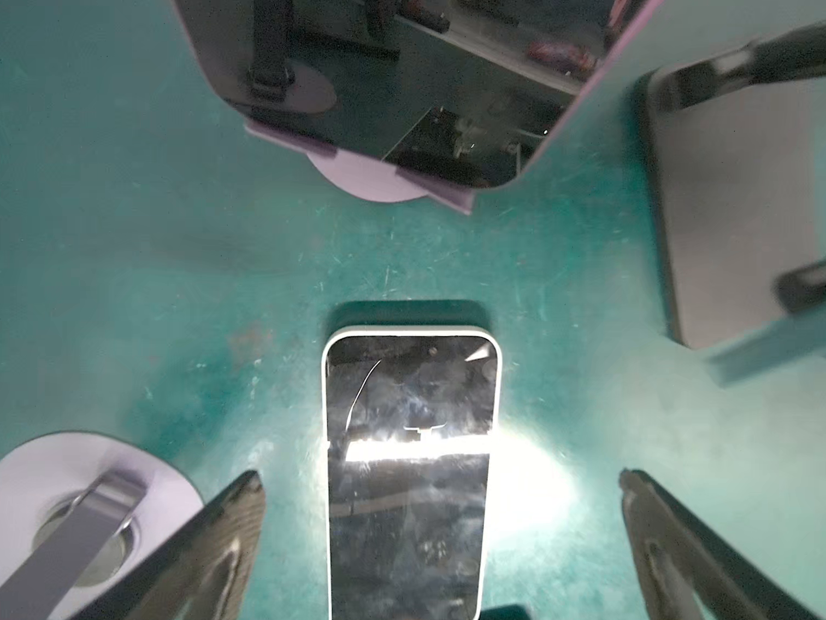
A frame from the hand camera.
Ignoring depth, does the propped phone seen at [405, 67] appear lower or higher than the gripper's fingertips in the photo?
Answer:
The propped phone seen at [405, 67] is higher in the photo.
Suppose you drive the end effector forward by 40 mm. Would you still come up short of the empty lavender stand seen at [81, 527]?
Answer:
nope
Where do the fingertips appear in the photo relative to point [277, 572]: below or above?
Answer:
The fingertips appear above point [277, 572] in the photo.
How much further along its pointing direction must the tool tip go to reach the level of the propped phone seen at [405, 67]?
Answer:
For the fingertips to be even with the propped phone seen at [405, 67], the arm must advance 1.3 cm.
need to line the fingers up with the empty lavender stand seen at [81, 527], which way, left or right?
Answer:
To reach the empty lavender stand seen at [81, 527], the hand has to go left.
